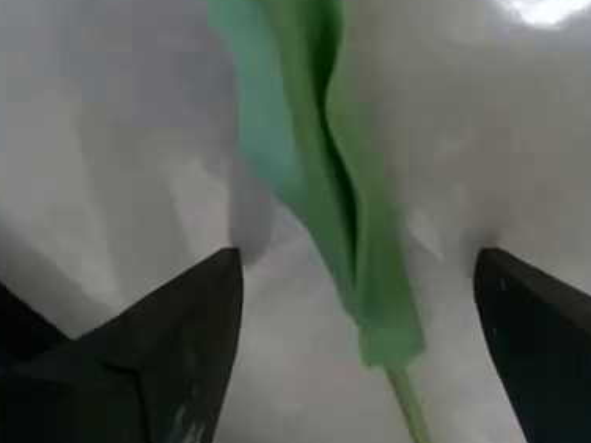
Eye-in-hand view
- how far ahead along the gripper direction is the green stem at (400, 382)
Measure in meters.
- Close to 0.007 m.
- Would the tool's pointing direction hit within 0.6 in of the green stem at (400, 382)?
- No
